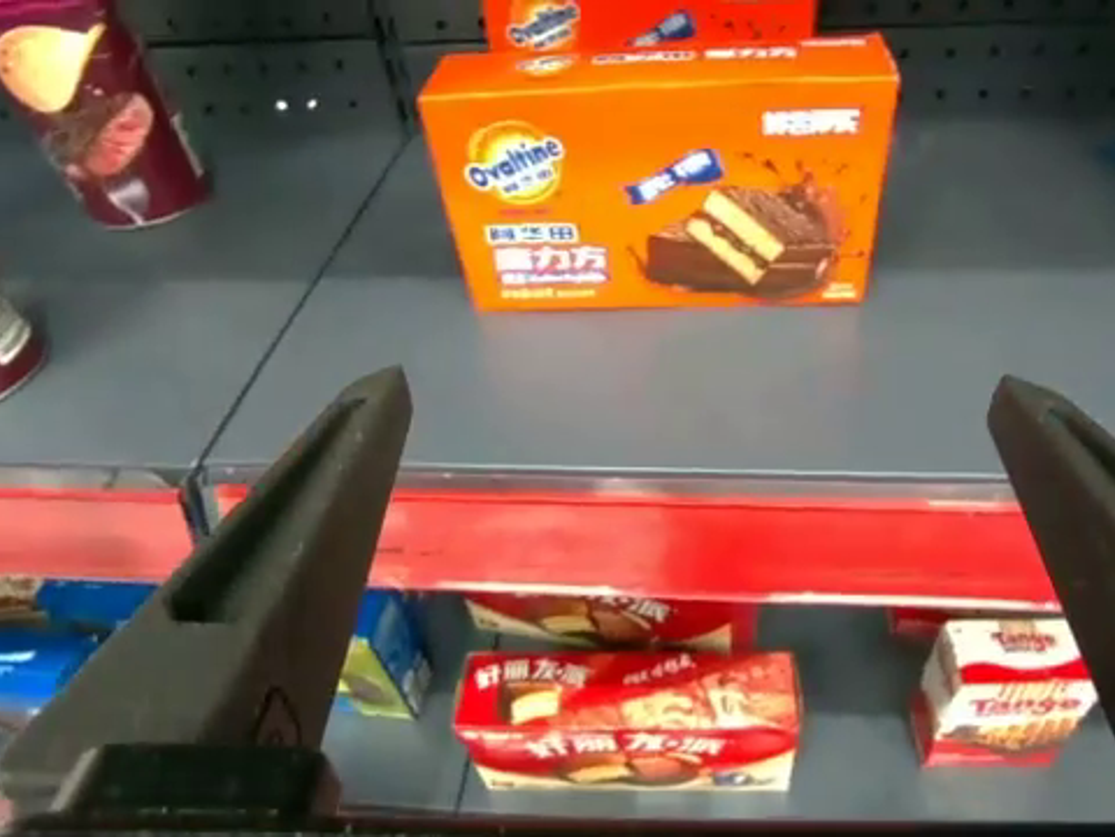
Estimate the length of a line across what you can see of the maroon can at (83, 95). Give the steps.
Real span ~ 6.3 cm
Endpoints: (35, 129), (140, 56)
Span in the image = sqrt((140 - 35)**2 + (129 - 56)**2) = 128 px
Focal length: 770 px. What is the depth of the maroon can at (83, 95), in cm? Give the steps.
Depth = focal length * real span / span in the image = 770 * 6.3 / 128 = 37.9 cm
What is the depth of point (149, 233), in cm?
40.6
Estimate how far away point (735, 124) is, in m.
0.281
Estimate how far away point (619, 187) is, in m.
0.301
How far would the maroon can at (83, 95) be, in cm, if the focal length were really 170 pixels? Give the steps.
Depth = focal length * real span / span in the image = 170 * 6.3 / 128 = 8.4 cm
